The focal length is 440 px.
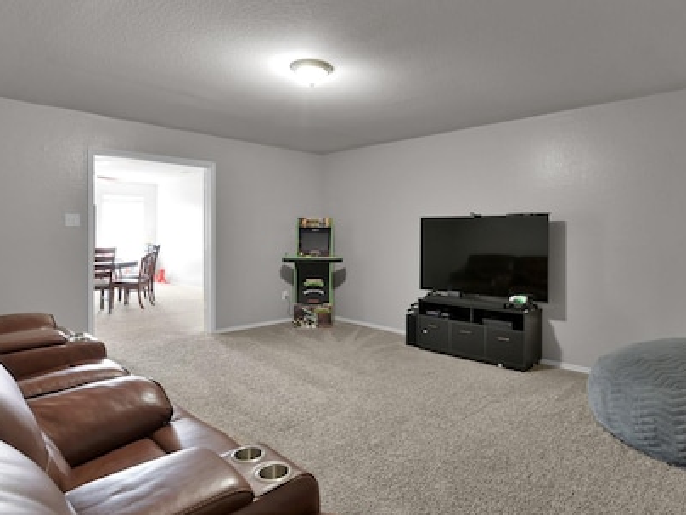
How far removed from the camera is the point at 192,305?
803 cm

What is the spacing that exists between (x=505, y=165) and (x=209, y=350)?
3733mm

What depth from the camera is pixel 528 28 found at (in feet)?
8.24

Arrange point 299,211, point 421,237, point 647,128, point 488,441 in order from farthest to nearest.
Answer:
1. point 299,211
2. point 421,237
3. point 647,128
4. point 488,441

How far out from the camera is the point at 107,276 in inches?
300

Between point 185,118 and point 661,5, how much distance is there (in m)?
4.22

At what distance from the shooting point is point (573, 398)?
3438 mm

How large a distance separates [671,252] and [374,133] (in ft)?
10.7

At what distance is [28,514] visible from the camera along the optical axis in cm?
62

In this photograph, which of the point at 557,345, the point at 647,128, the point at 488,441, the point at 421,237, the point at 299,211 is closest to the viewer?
the point at 488,441

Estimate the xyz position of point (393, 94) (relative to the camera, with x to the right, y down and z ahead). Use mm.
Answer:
(446, -1425, 3796)

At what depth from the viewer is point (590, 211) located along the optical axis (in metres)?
4.03

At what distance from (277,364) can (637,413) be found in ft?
9.76

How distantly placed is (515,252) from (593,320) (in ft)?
3.09

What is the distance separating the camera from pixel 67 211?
4.62 m

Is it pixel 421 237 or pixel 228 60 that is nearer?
pixel 228 60

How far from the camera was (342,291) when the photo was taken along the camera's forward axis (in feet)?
21.5

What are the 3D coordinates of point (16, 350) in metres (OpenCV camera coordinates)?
(-1.73, 0.49, 2.51)

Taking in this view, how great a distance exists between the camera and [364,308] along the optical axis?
6.26 meters

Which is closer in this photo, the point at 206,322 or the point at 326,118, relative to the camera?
the point at 326,118

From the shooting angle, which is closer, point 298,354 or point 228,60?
point 228,60

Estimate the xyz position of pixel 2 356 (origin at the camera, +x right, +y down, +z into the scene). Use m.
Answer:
(-1.68, 0.48, 2.35)

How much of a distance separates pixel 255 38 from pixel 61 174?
2.91 meters
